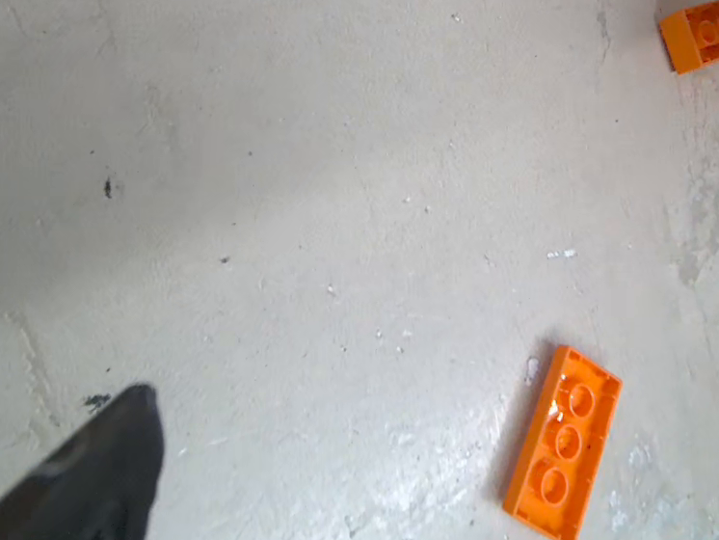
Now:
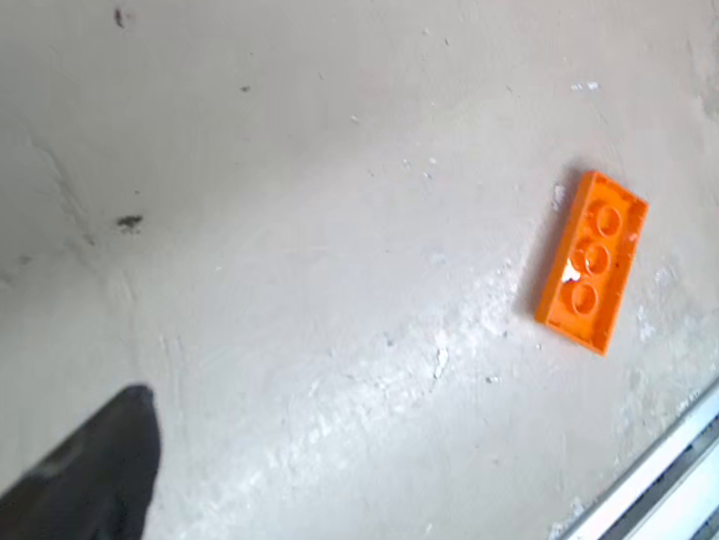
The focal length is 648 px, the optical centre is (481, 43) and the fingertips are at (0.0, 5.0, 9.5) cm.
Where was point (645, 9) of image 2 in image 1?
[622, 174]
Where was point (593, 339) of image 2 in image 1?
[561, 531]
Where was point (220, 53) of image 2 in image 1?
[203, 224]
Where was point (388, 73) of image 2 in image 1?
[368, 243]
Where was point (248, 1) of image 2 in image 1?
[235, 171]
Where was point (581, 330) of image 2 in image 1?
[550, 520]
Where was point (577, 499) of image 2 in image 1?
out of view
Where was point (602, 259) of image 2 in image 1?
[573, 441]
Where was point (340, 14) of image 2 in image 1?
[324, 183]
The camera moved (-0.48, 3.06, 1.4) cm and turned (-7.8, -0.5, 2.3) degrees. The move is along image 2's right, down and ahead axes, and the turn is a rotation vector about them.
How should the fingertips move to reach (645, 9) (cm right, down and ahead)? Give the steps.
In image 1: (622, 174)
Lens distortion: small, but non-square pixels can throw off triangulation
Estimated depth ≈ 32.4 cm
Right of the camera = (x - centre x) · depth / focal length = (645 - 481) · 32.4 / 648 = 8.2 cm
Down from the camera = (y - centre y) · depth / focal length = (9 - 43) · 32.4 / 648 = -1.7 cm
Offset = (right, down, depth) - fingertips = (8.2, -1.7, 32.4) - (0.0, 5.0, 9.5) = (8.2, -6.7, 22.9) cm
Between the fingers? no
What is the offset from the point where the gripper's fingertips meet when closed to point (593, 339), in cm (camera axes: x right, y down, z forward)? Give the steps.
In image 1: (561, 531)
Lens distortion: small, but non-square pixels can throw off triangulation
Estimated depth ≈ 27.2 cm
Right of the camera ≈ 4.7 cm
Down from the camera ≈ 11.7 cm
Offset = (right, down, depth) - fingertips = (4.7, 11.7, 27.2) - (0.0, 5.0, 9.5) = (4.7, 6.7, 17.7) cm
Between the fingers? no
